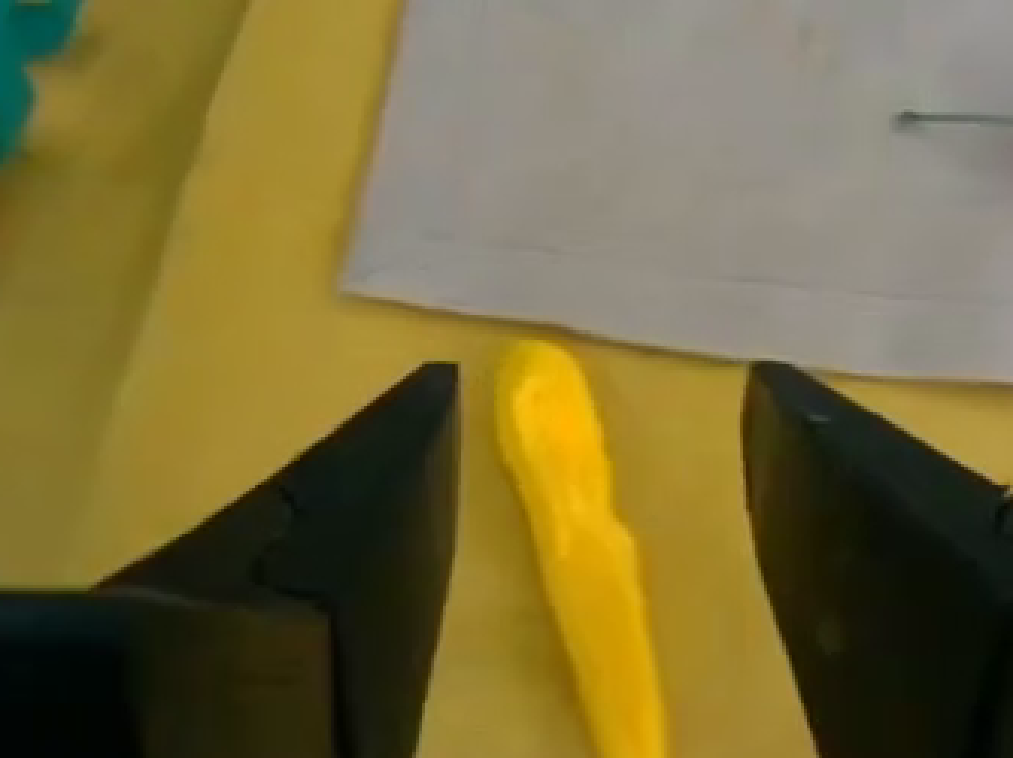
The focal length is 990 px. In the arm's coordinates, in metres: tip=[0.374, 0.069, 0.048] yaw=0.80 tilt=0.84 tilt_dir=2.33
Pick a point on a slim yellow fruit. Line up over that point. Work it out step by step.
Slim yellow fruit: pixel (550, 429)
Where the gripper would land: (559, 500)
Offset right in the picture ~ -0.001 m
Offset up in the picture ~ 0.011 m
Picture right, in the arm's axes = (cos(yaw), sin(yaw)) = (cos(0.80), sin(0.80)) = (0.697, 0.717)
Picture up, in the arm's axes = (-sin(yaw), cos(yaw)) = (-0.717, 0.697)
Move = offset right * picture right + offset up * picture up = -0.001 * (0.697, 0.717) + 0.011 * (-0.717, 0.697) = (-0.009, 0.007) m
Goal = tip + move = (0.374, 0.069) + (-0.009, 0.007) = (0.365, 0.076) m
Distance to move = sqrt((-0.009)**2 + 0.007**2) = 0.011 m
Already lined up (within 0.02 m)? 0.011 < 0.02, so yes
